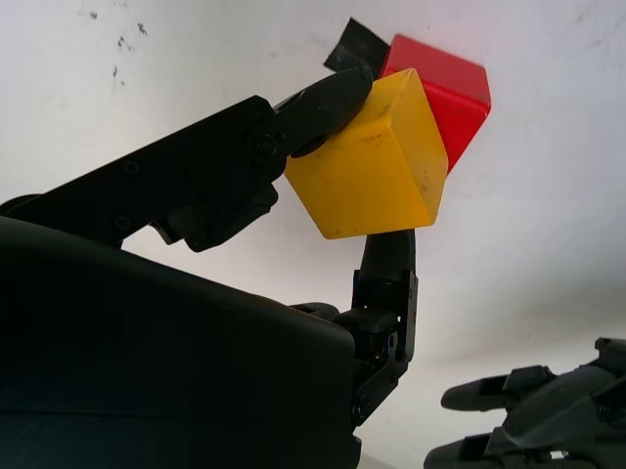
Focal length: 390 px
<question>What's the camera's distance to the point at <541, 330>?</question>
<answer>33 centimeters</answer>
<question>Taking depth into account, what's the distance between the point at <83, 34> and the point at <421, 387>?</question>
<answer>48 centimeters</answer>
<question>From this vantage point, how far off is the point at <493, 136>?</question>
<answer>22 centimeters</answer>
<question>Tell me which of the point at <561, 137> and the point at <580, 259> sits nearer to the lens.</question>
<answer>The point at <561, 137></answer>
